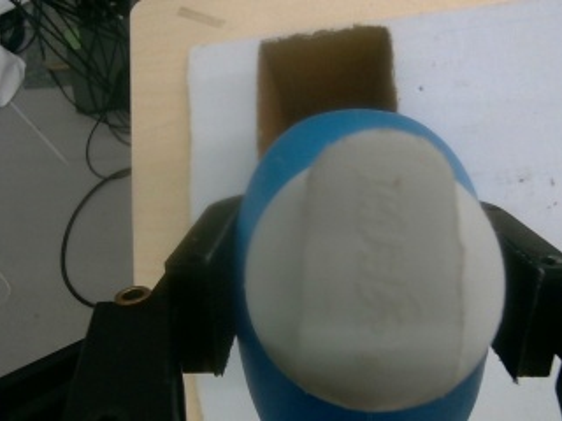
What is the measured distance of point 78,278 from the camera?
118.0 cm

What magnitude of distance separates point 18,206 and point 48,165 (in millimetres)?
156

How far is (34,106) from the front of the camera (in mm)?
1291

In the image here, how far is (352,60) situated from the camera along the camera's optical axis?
1.009ft

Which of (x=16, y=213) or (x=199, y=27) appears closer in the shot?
(x=199, y=27)

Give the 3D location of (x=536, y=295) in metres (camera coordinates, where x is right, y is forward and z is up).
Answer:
(0.051, 0.072, -0.017)

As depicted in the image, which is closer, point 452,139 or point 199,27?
point 452,139

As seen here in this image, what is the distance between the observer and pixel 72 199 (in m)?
1.22

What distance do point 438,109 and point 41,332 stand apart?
126.7cm

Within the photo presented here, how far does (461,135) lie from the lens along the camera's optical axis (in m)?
0.40

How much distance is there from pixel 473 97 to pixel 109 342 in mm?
443

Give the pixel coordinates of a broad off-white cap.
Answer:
(373, 281)

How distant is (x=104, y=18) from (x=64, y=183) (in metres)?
0.51

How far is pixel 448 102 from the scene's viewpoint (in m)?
0.41

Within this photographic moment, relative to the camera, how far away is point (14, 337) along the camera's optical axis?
3.938 feet

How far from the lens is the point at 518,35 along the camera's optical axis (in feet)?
1.32

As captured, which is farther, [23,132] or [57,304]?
[23,132]

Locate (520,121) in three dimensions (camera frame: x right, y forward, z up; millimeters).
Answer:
(261, 391, 97)
